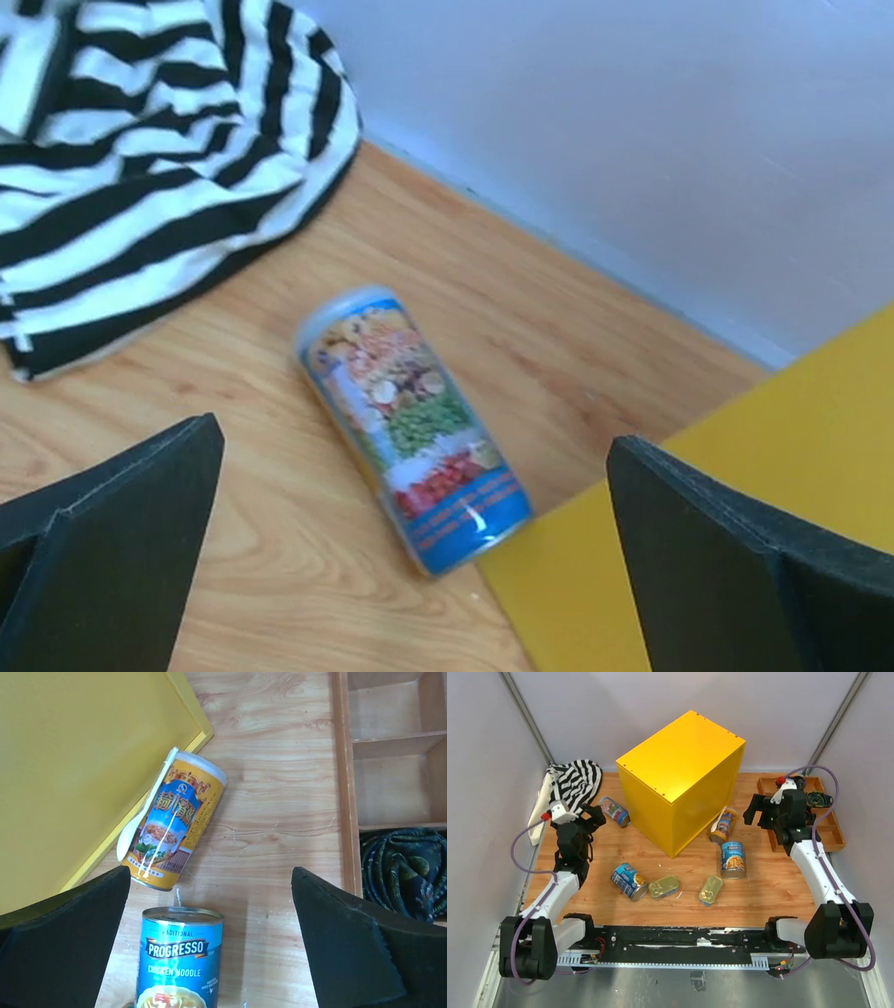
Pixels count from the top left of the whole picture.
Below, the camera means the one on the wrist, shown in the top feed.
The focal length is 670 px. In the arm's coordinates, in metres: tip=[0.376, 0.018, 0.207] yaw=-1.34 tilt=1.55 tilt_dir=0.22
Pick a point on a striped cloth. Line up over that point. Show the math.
Striped cloth: pixel (130, 148)
Where the gripper would land: (219, 653)
Offset right in the picture ≈ -0.111 m
Offset up in the picture ≈ 0.257 m
Picture right, in the arm's axes = (cos(yaw), sin(yaw)) = (cos(-1.34), sin(-1.34)) = (0.229, -0.973)
Picture up, in the arm's axes = (-sin(yaw), cos(yaw)) = (0.973, 0.229)
Move = offset right * picture right + offset up * picture up = -0.111 * (0.229, -0.973) + 0.257 * (0.973, 0.229) = (0.225, 0.167) m
New position = tip + move = (0.376, 0.018) + (0.225, 0.167) = (0.601, 0.185) m
Distance to move = sqrt(0.225^2 + 0.167^2) = 0.280 m
Lined up to begin with (within 0.02 m)? 0.280 >= 0.02, so no
